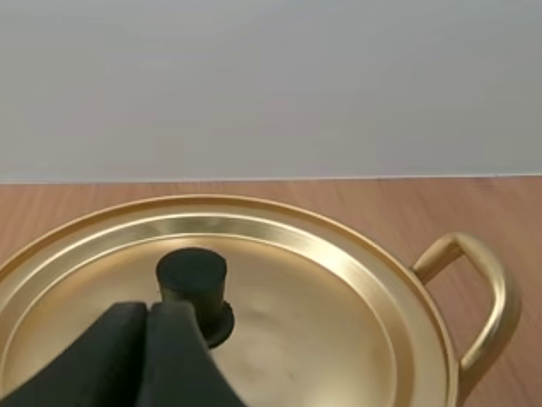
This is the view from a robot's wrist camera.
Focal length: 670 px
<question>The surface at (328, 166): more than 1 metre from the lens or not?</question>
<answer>no</answer>
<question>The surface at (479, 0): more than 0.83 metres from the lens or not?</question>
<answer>no</answer>
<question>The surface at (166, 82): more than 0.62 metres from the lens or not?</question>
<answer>no</answer>
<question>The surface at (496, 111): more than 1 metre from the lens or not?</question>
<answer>no</answer>
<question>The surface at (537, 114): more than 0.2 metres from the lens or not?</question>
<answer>yes</answer>
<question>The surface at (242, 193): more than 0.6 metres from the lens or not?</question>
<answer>no</answer>
